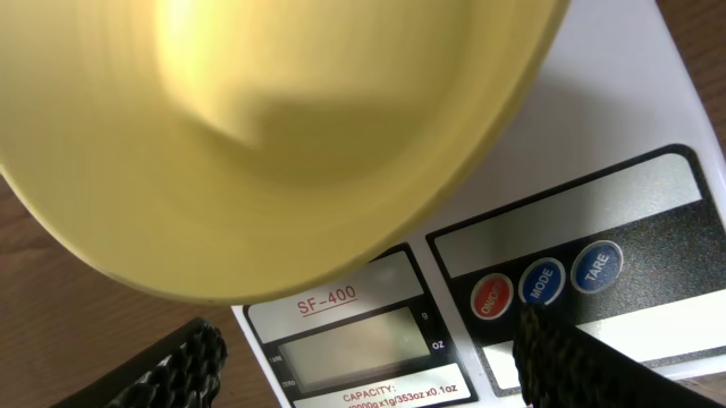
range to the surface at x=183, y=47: 10.6 centimetres
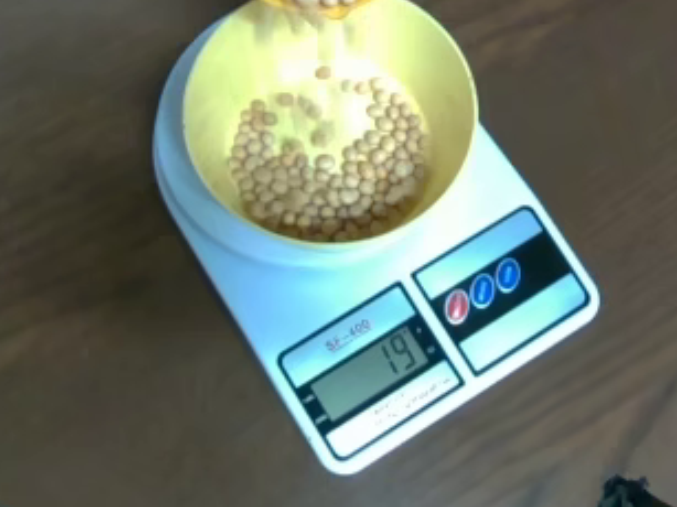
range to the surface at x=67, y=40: 39.4 centimetres
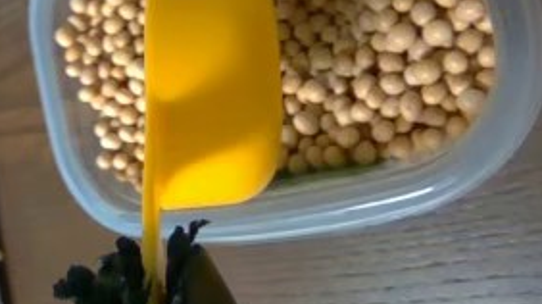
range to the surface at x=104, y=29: 22.0 centimetres
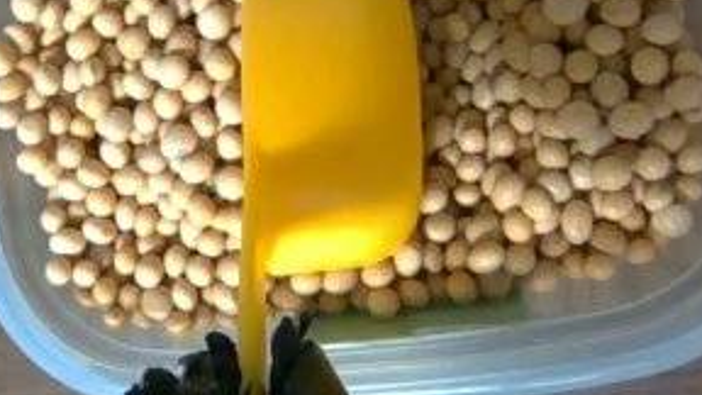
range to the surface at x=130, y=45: 16.4 centimetres
